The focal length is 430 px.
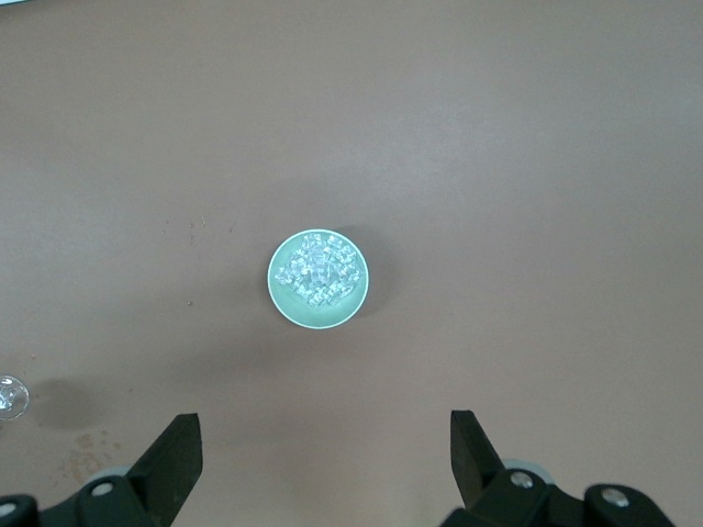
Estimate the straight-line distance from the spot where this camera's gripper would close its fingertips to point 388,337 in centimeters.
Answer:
47.1

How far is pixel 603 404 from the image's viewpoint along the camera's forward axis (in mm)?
641

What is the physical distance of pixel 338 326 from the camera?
2.055 ft

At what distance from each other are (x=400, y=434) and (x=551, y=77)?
1.838 feet

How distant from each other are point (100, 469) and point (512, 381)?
64.9cm

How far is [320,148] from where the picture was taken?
0.595 meters

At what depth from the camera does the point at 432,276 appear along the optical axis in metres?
0.617

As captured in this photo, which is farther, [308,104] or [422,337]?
[422,337]

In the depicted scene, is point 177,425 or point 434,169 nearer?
point 177,425

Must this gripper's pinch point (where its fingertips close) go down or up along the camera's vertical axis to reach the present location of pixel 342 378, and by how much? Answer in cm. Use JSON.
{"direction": "down", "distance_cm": 10.9}

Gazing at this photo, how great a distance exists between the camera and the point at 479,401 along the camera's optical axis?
641 millimetres

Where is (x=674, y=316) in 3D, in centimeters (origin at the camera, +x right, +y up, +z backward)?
(47.6, -7.6, -62.4)

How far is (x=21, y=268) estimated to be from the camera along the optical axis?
0.617 metres

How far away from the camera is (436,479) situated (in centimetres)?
65.7

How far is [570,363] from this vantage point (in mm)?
633

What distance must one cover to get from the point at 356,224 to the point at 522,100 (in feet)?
0.943

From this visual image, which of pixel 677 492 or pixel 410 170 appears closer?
pixel 410 170

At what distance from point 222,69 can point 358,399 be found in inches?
20.14

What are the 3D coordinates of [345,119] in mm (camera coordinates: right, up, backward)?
(-12, 203, -590)

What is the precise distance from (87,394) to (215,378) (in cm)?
20.0

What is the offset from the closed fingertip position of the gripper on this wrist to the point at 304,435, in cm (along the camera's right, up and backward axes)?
(-6.4, -20.0, -48.4)

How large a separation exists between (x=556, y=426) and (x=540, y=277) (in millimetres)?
235

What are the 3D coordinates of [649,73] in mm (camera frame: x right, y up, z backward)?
(408, 266, -581)

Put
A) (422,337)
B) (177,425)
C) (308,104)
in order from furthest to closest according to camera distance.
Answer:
(422,337) → (308,104) → (177,425)

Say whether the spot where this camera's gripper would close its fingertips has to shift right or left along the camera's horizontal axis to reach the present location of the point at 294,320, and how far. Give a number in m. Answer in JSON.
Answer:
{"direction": "left", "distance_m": 0.069}

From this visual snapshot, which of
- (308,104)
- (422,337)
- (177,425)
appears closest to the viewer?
(177,425)

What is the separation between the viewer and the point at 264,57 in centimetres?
58.1
